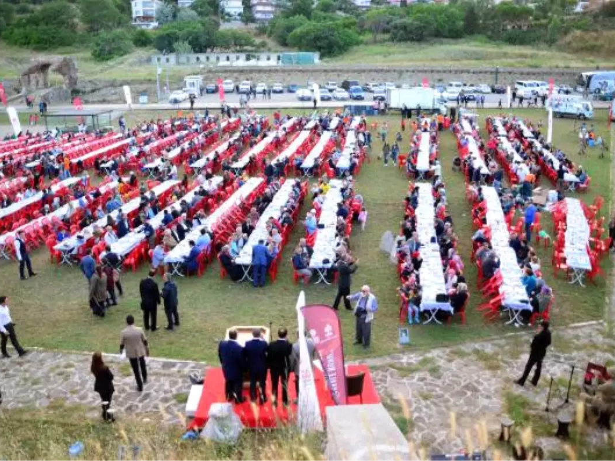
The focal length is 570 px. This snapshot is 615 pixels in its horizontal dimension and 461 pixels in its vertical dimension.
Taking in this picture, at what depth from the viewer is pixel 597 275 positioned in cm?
1417

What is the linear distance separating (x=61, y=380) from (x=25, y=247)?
640 centimetres

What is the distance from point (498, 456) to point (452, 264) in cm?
906

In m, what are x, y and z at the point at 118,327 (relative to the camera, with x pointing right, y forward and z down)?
(-3.91, 11.63, 2.01)

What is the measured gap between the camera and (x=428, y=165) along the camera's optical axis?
933 inches

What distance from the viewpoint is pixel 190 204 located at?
18.5 meters

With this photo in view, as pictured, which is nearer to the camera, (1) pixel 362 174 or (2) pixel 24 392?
(2) pixel 24 392

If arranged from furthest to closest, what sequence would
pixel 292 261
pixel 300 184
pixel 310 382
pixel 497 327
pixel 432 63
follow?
pixel 432 63 → pixel 300 184 → pixel 292 261 → pixel 497 327 → pixel 310 382

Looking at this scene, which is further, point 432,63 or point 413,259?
point 432,63

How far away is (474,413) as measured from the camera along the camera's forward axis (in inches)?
344

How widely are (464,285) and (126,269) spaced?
341 inches

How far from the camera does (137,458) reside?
570 cm

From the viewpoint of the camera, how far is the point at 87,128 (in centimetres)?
3809

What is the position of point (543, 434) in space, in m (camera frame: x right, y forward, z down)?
(3.40, 8.19, 2.93)

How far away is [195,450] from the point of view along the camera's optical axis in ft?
24.3

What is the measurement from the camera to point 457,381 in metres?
9.60

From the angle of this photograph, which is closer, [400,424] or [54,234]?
[400,424]

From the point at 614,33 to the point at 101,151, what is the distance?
234 ft

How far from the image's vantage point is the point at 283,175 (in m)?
24.1

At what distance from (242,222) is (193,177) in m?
8.37

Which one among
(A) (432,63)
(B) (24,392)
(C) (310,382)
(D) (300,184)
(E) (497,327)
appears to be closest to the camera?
(C) (310,382)

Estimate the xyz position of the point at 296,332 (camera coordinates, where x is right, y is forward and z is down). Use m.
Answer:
(-0.22, 11.30, 2.05)

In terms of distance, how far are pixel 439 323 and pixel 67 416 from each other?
7.18 meters
